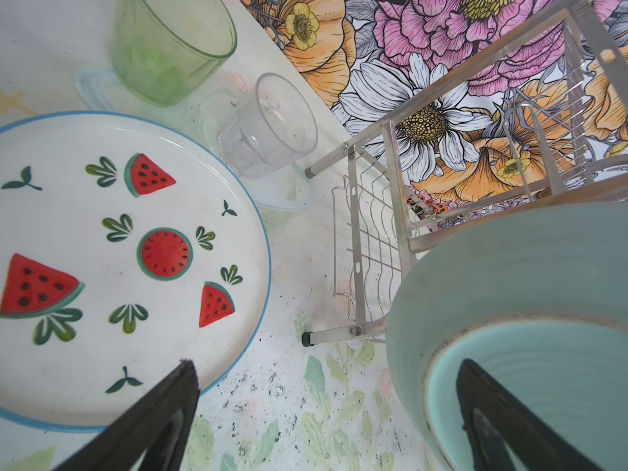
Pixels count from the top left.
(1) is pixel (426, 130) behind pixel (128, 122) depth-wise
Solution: Yes
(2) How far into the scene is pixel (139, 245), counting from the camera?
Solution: 208mm
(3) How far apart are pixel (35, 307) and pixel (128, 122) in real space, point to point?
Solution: 137mm
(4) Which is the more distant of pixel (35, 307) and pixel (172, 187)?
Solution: Pixel (172, 187)
